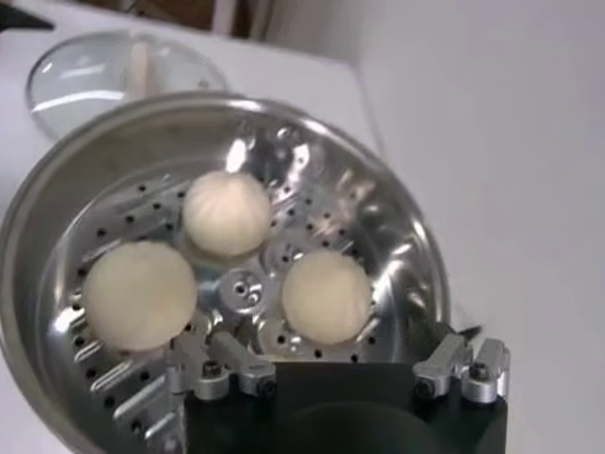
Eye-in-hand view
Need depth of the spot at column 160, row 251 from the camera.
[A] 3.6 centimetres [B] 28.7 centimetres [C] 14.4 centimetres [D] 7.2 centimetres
[B] 28.7 centimetres

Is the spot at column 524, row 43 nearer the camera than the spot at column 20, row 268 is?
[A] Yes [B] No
[B] No

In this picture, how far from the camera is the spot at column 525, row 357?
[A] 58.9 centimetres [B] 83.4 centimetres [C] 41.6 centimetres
[C] 41.6 centimetres

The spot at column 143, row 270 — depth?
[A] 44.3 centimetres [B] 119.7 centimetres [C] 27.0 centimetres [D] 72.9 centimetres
[C] 27.0 centimetres

